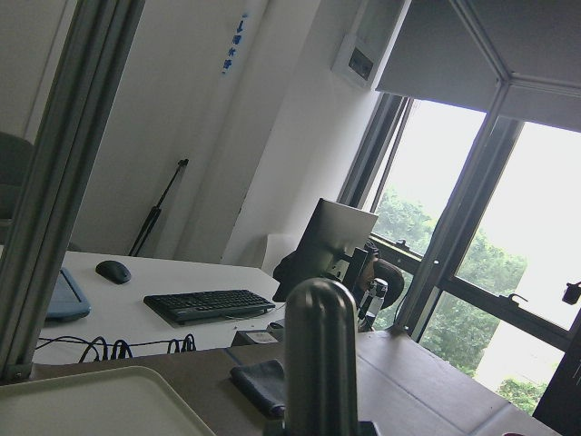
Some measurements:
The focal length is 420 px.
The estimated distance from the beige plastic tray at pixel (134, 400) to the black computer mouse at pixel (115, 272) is 48.5 centimeters.
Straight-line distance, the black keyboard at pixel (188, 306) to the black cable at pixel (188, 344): 16.6 centimeters.
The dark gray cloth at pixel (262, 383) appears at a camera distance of 67.6 centimeters.
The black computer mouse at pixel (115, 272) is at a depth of 95.7 centimeters.
